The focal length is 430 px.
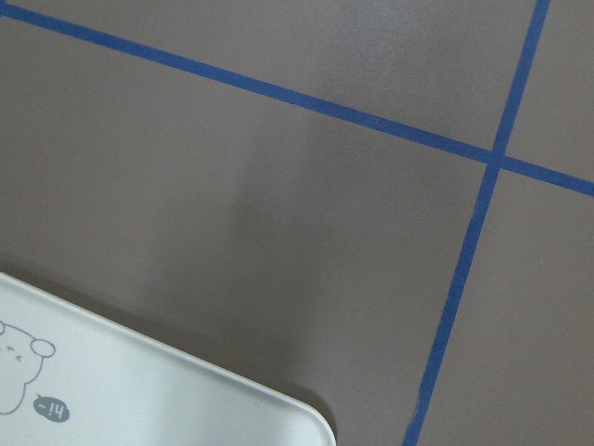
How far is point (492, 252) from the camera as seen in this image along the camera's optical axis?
1.037 ft

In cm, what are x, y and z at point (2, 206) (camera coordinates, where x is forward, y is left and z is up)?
(32.6, 22.5, 1.1)

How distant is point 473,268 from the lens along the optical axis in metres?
0.316

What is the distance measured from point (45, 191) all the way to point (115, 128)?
7.2 cm

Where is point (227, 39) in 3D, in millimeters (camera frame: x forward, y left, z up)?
(328, 53, 139)

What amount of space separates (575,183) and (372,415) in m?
0.228

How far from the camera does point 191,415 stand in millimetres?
313

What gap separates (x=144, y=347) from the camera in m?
0.315

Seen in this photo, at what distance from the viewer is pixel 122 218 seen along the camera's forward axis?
1.062ft

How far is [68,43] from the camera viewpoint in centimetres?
33.1

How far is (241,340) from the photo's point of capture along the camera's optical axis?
318 millimetres

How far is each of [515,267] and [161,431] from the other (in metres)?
0.287

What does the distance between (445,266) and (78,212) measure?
27.8 centimetres

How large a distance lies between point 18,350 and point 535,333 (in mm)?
384

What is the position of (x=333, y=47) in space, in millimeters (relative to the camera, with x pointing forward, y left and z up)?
(326, -28, 132)

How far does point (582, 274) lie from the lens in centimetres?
31.4

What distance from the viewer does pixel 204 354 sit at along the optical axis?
31.8 centimetres

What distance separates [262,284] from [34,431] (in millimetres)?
201
